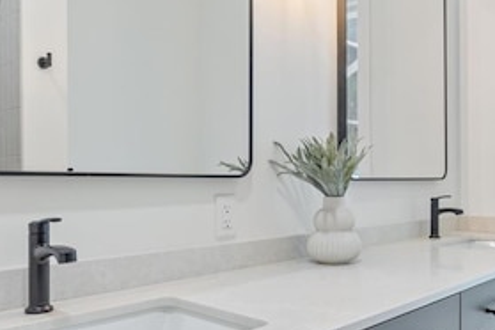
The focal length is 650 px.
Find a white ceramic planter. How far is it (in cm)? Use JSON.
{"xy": [334, 233], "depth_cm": 188.4}
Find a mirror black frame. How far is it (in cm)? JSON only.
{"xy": [345, 57], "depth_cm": 220.8}
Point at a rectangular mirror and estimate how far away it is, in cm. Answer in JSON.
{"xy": [392, 61], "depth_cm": 244.4}
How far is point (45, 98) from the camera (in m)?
1.454
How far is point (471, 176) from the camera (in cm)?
276.6
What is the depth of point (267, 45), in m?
1.929
